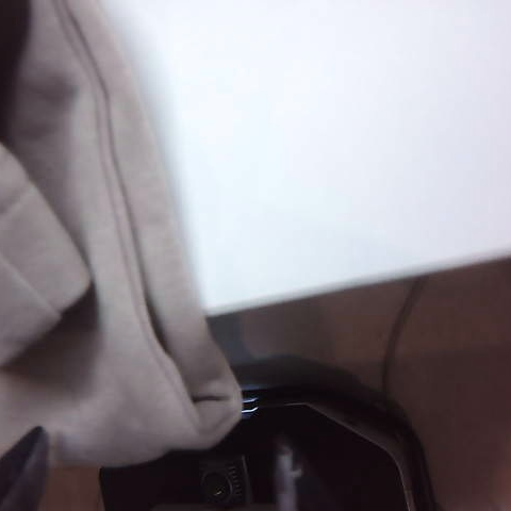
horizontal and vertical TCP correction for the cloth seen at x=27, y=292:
Left 2.0 centimetres, then up 3.6 centimetres
